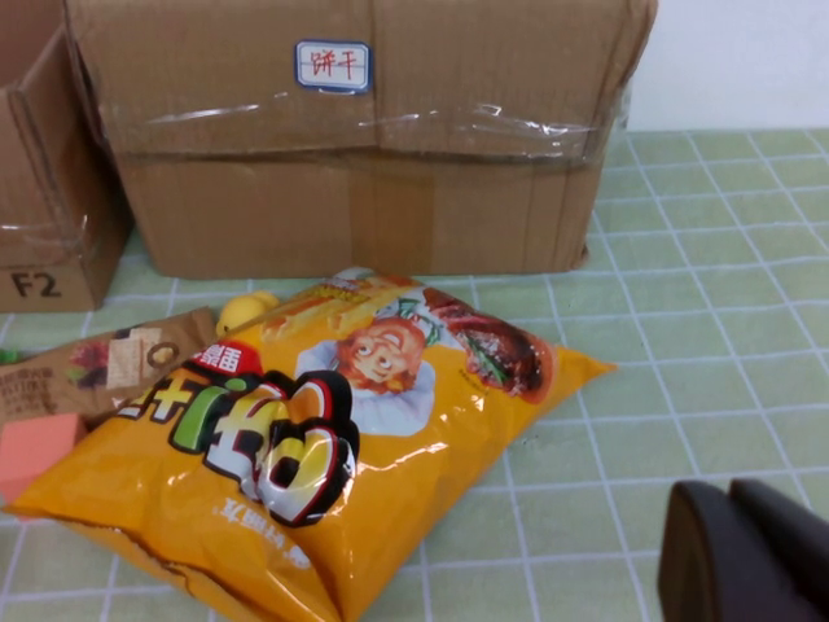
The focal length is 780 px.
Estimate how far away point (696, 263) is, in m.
0.537
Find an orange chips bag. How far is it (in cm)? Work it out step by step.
Location: (277, 476)
Edges: (217, 345), (416, 545)
Size in pixels = √((416 − 217)² + (545 − 345)²) = 282 px
Actual size ≈ 12.9 cm
Depth = focal length × actual size ÷ size in pixels = 780 × 12.9 ÷ 282 = 35.7 cm
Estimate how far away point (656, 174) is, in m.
0.615
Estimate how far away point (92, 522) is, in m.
0.331
